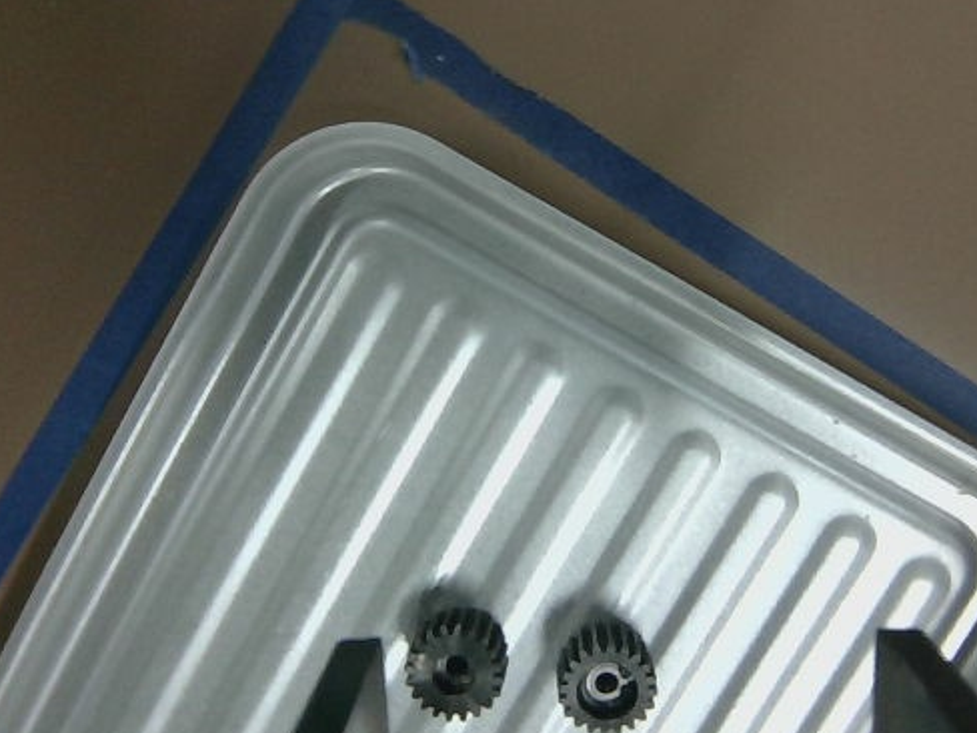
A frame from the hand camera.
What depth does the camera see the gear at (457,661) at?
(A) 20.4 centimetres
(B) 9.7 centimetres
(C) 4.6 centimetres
A
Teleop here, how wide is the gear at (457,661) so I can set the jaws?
2.1 centimetres
